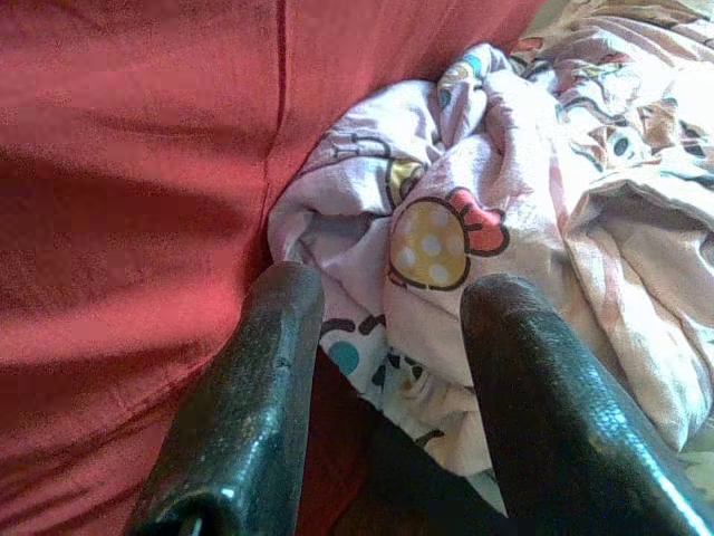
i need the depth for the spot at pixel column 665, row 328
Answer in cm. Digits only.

26.7

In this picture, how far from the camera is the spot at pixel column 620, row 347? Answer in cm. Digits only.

26.4

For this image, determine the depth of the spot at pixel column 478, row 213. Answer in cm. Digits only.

29.8

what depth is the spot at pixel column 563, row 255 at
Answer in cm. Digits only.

28.4

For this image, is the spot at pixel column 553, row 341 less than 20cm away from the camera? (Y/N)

Y

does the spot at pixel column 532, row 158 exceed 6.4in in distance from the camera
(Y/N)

Y

